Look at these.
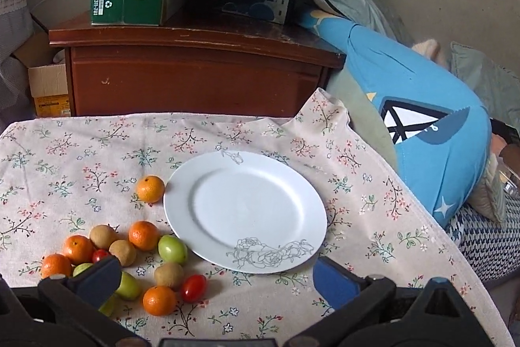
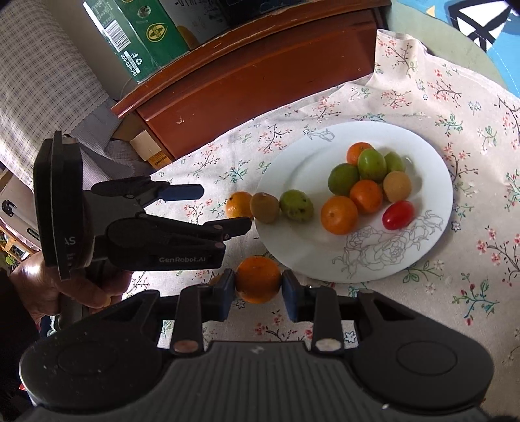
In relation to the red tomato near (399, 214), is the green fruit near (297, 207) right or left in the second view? left
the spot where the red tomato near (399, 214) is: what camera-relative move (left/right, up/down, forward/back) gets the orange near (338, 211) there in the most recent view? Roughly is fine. right by 5 centimeters, down by 0 centimeters and back by 2 centimeters
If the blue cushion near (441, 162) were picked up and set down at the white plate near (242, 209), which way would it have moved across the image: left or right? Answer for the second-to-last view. left
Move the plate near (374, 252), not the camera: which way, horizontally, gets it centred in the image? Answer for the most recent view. left
